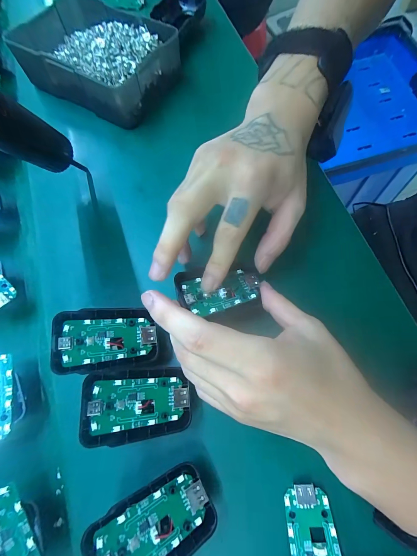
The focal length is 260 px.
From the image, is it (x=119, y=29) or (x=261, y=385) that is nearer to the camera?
(x=261, y=385)

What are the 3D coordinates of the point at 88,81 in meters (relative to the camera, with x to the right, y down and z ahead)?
(-0.121, -0.198, 0.274)

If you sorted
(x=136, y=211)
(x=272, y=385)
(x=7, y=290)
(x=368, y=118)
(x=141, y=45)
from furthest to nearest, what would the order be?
1. (x=368, y=118)
2. (x=141, y=45)
3. (x=136, y=211)
4. (x=7, y=290)
5. (x=272, y=385)

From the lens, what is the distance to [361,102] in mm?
801

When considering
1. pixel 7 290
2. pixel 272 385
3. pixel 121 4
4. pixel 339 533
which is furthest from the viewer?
pixel 121 4

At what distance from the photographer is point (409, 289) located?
0.894 ft

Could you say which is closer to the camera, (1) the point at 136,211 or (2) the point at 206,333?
(2) the point at 206,333

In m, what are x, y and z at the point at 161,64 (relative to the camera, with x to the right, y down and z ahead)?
(-0.052, -0.238, 0.301)

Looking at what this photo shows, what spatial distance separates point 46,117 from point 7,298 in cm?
23.6

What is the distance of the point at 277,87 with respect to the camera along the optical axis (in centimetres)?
20.1

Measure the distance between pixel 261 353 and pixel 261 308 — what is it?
73mm

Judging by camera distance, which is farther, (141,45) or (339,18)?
(141,45)

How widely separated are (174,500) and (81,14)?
505 millimetres

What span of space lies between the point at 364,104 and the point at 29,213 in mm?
967

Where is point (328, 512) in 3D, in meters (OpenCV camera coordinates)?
(0.080, 0.156, 0.160)

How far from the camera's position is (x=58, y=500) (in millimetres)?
181

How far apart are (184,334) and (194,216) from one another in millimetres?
82

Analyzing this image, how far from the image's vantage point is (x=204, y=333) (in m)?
0.134

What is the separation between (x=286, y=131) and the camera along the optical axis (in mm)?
195

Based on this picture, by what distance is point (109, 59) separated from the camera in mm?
293

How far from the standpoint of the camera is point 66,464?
0.192 metres

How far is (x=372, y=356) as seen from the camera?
0.194 meters

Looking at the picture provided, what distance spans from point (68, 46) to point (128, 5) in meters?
0.144
